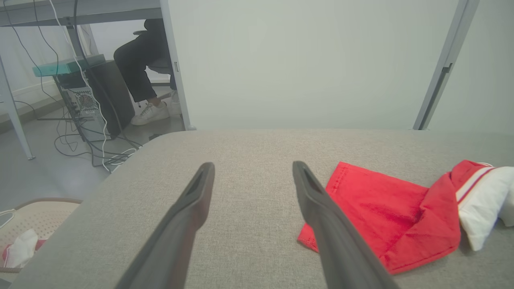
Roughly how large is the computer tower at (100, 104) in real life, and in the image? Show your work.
True size ≈ 43.6 cm
Edge pixels: (85, 70), (114, 137)
Size in the image = √((114 - 85)² + (137 - 70)²) = 73 px
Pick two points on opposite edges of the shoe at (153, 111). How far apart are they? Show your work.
True size ≈ 27.7 cm
Edge pixels: (132, 118), (166, 108)
Size in the image = √((166 - 132)² + (118 - 108)²) = 35 px
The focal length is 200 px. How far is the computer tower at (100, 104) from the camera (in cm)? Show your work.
Depth = focal length × true size / size in the image = 200 × 43.6 / 73 = 119.5 cm
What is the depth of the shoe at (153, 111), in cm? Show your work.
Depth = focal length × true size / size in the image = 200 × 27.7 / 35 = 158.3 cm
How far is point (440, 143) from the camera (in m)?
0.432
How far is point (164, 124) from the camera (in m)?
1.618
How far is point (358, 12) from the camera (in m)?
0.625
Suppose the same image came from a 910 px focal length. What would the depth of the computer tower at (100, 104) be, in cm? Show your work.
Depth = focal length × true size / size in the image = 910 × 43.6 / 73 = 543.5 cm
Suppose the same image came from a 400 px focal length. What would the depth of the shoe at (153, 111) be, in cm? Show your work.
Depth = focal length × true size / size in the image = 400 × 27.7 / 35 = 316.6 cm
